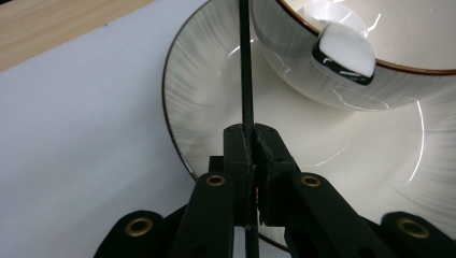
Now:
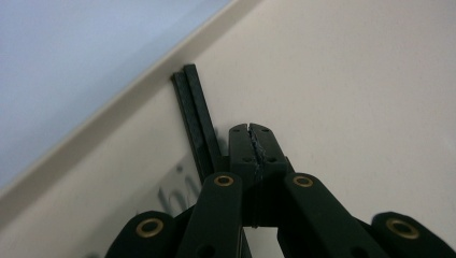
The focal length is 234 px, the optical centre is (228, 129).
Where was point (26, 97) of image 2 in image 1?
out of view
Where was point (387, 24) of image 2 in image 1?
out of view
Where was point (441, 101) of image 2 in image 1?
out of view
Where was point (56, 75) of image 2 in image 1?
out of view
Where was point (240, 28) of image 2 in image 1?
out of view
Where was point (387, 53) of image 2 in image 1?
out of view
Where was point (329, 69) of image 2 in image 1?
out of view
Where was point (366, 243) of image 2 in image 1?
on the gripper
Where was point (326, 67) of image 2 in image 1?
out of view
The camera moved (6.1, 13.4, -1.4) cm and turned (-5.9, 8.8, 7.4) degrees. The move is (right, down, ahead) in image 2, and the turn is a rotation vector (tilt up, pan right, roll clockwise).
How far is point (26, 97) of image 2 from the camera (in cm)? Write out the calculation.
Same point in image 1: out of view, so can't triangulate
Estimated depth ≈ 11.1 cm
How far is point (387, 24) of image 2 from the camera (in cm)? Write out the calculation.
Same point in image 1: out of view, so can't triangulate
Estimated depth ≈ 16.7 cm
